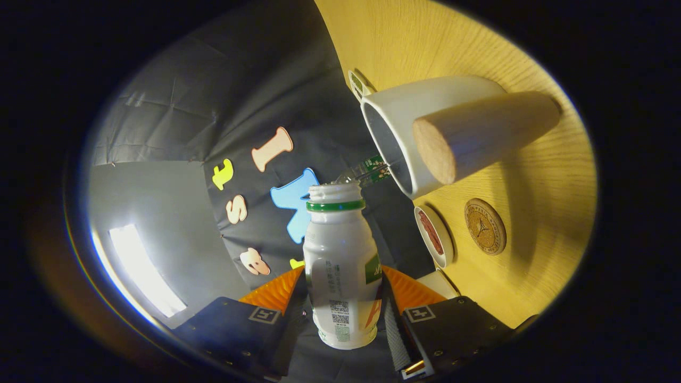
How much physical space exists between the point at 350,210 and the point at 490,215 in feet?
0.45

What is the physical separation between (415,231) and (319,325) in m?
0.68

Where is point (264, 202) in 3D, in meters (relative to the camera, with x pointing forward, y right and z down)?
(0.942, -0.473, 0.027)

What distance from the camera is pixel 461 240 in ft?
0.77

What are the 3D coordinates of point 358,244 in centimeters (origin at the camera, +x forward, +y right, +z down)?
(9.8, 0.8, 3.1)

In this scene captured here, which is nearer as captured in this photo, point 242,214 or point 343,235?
point 343,235

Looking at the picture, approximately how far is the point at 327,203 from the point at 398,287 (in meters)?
0.08

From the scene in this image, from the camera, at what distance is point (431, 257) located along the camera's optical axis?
688 mm

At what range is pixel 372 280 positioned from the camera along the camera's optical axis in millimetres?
101

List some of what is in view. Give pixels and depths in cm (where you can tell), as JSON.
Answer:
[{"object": "white ceramic cup", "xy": [391, 111]}, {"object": "yellow wood-grain desk", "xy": [532, 255]}, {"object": "round brown cork coaster", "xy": [484, 226], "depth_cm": 13.8}]

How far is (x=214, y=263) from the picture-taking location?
113.0cm

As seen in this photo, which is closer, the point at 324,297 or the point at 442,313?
the point at 442,313

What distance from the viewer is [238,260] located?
3.593ft

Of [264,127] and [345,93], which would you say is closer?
[345,93]

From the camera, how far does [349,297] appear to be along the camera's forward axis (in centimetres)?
9.3

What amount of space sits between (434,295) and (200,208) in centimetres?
171.0

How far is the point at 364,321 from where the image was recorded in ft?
0.32

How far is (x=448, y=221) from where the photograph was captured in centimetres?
27.4
